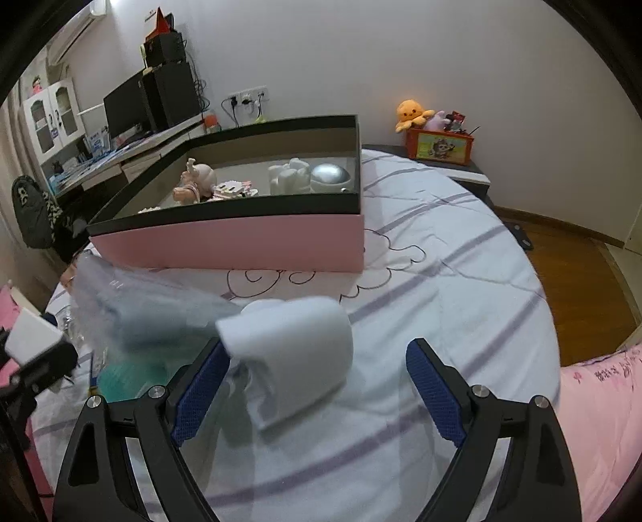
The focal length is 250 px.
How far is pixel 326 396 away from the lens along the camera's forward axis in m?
0.109

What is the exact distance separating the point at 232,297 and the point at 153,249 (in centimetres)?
9.0

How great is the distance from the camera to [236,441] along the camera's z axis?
96 millimetres

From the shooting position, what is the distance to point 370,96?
3.274 ft

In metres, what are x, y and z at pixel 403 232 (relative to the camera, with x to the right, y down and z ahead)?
(0.069, -0.034, 0.185)

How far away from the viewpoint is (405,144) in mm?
1117

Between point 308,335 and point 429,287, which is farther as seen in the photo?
point 429,287

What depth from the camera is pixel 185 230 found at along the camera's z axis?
15.6cm

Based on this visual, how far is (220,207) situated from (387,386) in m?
0.138

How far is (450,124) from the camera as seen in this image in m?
0.910

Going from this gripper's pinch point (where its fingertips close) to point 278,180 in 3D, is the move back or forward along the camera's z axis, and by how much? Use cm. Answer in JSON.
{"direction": "forward", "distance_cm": 3.4}

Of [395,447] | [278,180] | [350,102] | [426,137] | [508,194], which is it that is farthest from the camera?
[508,194]

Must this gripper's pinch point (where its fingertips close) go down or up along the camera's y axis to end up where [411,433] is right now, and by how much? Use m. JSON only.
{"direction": "down", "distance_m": 0.036}

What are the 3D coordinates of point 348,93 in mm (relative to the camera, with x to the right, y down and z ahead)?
(164, -921, 1007)

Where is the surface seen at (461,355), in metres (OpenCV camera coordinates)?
(0.078, 0.043, 0.112)

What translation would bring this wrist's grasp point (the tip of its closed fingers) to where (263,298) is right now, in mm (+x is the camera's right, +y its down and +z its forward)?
(-35, -21, 27)

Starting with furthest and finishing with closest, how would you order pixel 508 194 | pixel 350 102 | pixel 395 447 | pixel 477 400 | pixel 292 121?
pixel 508 194
pixel 350 102
pixel 292 121
pixel 395 447
pixel 477 400

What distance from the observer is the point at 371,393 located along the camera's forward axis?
4.23 inches

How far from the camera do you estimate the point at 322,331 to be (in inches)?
3.56

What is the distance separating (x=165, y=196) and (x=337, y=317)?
12.69 inches

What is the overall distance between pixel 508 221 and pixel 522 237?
16.2 cm

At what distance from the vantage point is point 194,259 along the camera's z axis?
0.584 feet

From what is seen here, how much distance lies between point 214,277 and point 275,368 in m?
0.117

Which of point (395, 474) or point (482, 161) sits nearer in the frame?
point (395, 474)

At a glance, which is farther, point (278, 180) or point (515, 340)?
point (278, 180)

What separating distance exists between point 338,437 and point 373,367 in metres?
0.040

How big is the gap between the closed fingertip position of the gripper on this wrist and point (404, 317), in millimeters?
51
